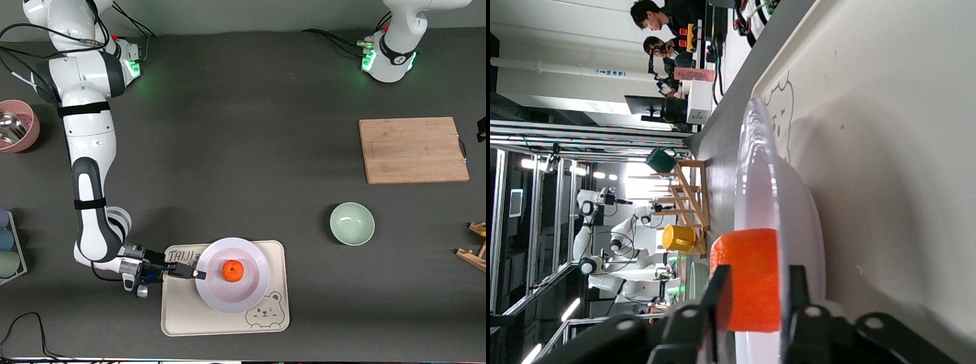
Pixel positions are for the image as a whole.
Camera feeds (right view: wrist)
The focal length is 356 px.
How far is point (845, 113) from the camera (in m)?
0.201
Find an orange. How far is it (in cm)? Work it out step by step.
Position in the image: (746, 279)
Opposite edges: (743, 231), (746, 332)
Apparent size = √((746 - 743)² + (332 - 231)²) = 101 px
True size ≈ 5.8 cm
Depth = focal length · true size / apparent size = 356 · 5.8 / 101 = 20.4 cm
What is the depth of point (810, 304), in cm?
12.7
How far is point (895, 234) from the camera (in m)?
0.151
